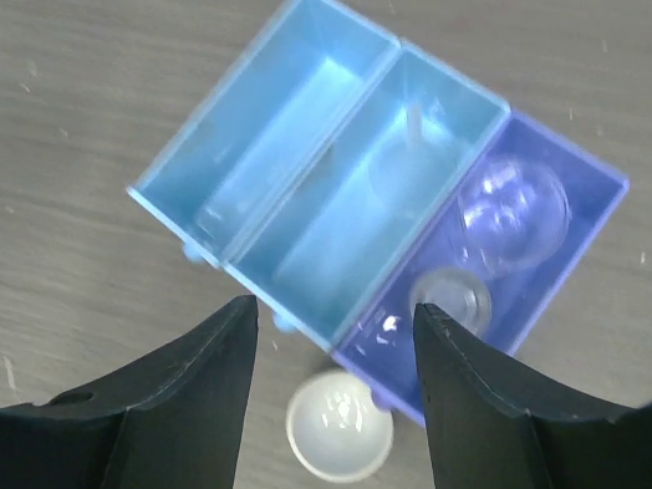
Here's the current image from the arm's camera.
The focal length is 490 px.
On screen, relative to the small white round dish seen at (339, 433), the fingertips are higher.
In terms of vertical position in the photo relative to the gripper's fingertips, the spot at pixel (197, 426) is further down.
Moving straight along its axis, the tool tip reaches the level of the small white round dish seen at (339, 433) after 3.0cm.
